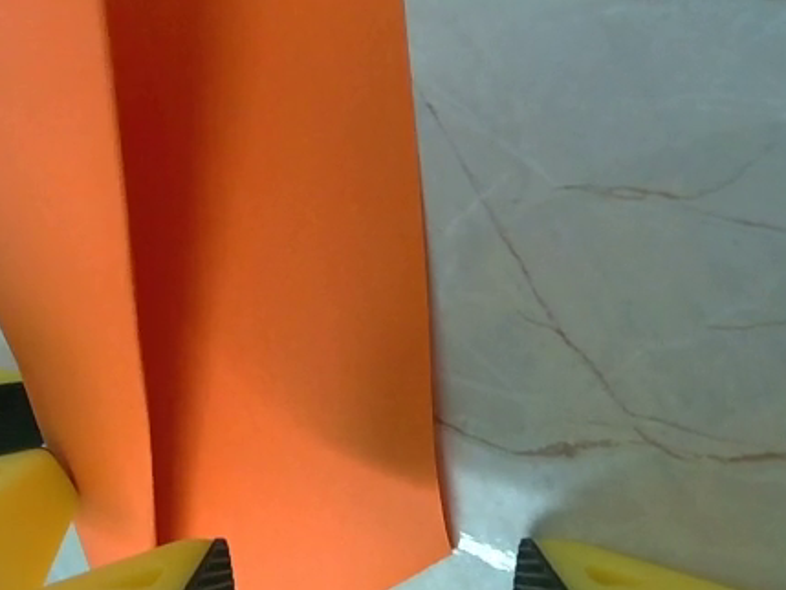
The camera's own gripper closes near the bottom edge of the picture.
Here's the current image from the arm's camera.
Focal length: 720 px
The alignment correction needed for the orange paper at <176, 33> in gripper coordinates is 25 millimeters left and 63 millimeters up.
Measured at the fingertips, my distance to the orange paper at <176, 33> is 74 millimeters.
